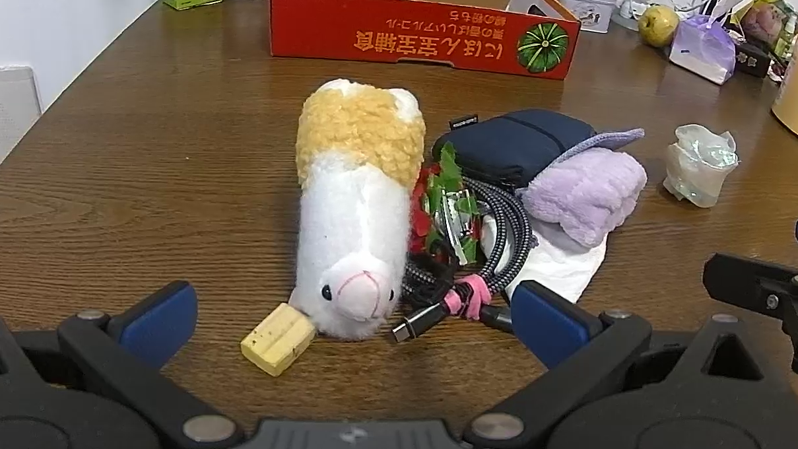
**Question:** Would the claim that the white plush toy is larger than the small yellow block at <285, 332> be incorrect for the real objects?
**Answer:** No

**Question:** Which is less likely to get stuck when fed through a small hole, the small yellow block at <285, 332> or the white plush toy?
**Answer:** The small yellow block

